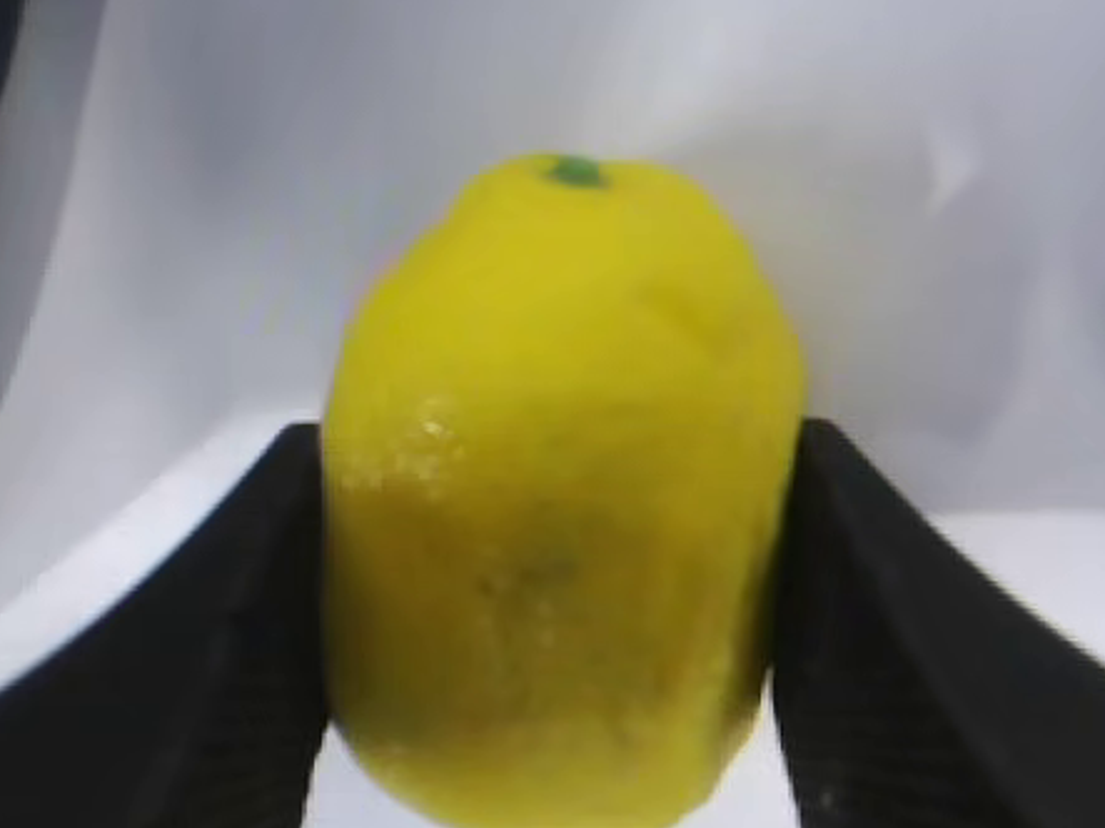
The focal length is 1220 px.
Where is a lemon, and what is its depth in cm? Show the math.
Pixel: (567, 405)
Endpoints: (324, 466), (776, 529)
Apparent size = √((776 - 324)² + (529 - 466)²) = 456 px
Real size ≈ 3.9 cm
Distance from the camera = focal length × real size / apparent size = 1220 × 3.9 / 456 = 10.4 cm
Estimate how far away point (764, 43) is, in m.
0.128
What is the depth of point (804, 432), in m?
0.113
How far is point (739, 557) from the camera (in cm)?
10.3
